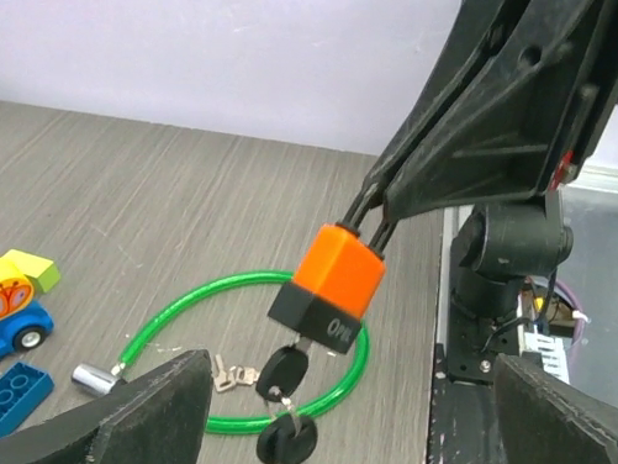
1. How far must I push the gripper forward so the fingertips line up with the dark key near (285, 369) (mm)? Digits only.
31
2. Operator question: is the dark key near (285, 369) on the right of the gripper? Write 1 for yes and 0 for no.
0
